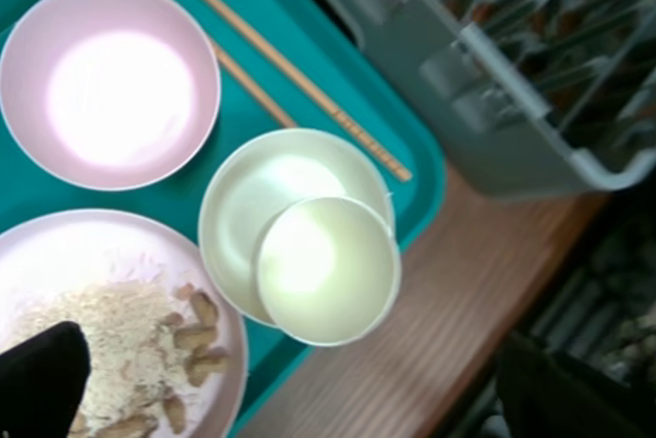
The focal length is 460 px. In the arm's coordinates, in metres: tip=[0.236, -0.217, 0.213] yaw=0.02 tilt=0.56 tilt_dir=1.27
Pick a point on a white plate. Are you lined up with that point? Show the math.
White plate: at (78, 248)
Spot straight below the gripper: (231, 261)
Gap right in the image ≈ -0.094 m
Gap up in the image ≈ 0.006 m
Image right, in the arm's axes = (cos(yaw), sin(yaw)) = (cos(0.02), sin(0.02)) = (1.000, 0.020)
Image up, in the arm's axes = (-sin(yaw), cos(yaw)) = (-0.020, 1.000)
Move = gap right * image right + gap up * image up = -0.094 * (1.000, 0.020) + 0.006 * (-0.020, 1.000) = (-0.094, 0.004) m
Target = tip + move = (0.236, -0.217) + (-0.094, 0.004) = (0.142, -0.213) m
Length of the move = sqrt((-0.094)^2 + 0.004^2) = 0.094 m
Lined up (within 0.02 m)? 0.094 >= 0.02, so no
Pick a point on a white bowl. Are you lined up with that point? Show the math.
White bowl: at (328, 252)
Spot straight below the gripper: (231, 261)
Gap right in the image ≈ 0.066 m
Gap up in the image ≈ 0.003 m
Image right, in the arm's axes = (cos(yaw), sin(yaw)) = (cos(0.02), sin(0.02)) = (1.000, 0.020)
Image up, in the arm's axes = (-sin(yaw), cos(yaw)) = (-0.020, 1.000)
Move = gap right * image right + gap up * image up = 0.066 * (1.000, 0.020) + 0.003 * (-0.020, 1.000) = (0.066, 0.004) m
Target = tip + move = (0.236, -0.217) + (0.066, 0.004) = (0.302, -0.213) m
Length of the move = sqrt(0.066^2 + 0.004^2) = 0.066 m
Lined up (within 0.02 m)? 0.066 >= 0.02, so no
